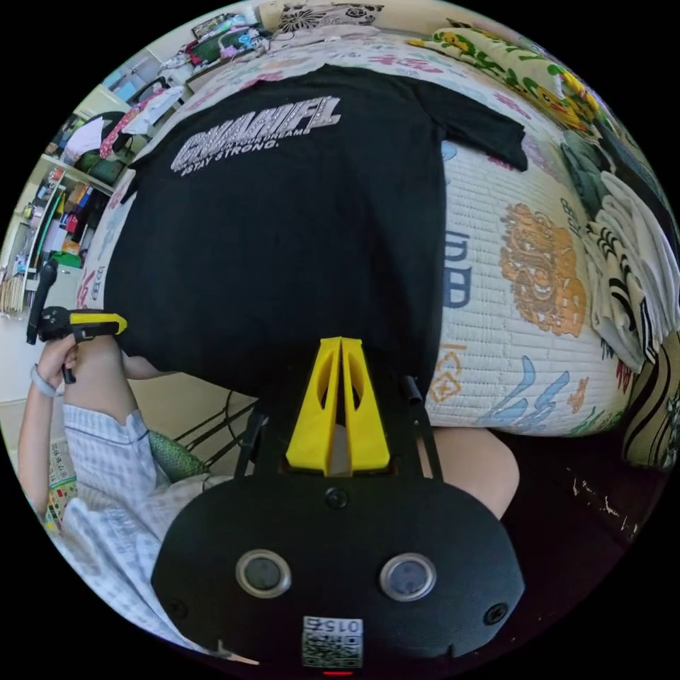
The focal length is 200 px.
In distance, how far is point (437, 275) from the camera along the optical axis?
0.152 metres

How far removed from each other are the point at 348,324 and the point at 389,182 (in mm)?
144

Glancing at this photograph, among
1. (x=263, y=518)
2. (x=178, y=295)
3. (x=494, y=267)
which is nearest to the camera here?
(x=263, y=518)

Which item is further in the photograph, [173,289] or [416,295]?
[173,289]

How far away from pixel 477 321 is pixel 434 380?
2.55 inches

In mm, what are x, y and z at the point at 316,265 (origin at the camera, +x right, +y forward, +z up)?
(-18, 168, 71)

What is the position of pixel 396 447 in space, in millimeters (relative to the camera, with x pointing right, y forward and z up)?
(21, 62, -35)

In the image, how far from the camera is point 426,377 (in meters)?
0.157

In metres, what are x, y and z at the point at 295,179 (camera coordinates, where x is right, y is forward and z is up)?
(-0.043, 0.162, 0.172)

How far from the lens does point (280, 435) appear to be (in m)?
0.066

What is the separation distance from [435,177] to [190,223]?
0.942ft

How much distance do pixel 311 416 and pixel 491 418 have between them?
181mm

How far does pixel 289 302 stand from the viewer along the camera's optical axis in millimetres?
173

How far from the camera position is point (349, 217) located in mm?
160

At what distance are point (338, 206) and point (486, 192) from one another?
16.5 cm

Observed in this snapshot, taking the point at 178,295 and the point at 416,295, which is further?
the point at 178,295

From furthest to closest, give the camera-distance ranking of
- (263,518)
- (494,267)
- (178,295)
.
(178,295) → (494,267) → (263,518)

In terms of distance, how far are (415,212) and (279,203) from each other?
13.2 centimetres

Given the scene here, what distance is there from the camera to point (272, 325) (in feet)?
0.585

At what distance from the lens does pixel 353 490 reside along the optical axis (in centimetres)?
4.6

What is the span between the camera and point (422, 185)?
0.474ft

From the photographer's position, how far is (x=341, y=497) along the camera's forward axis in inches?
1.81
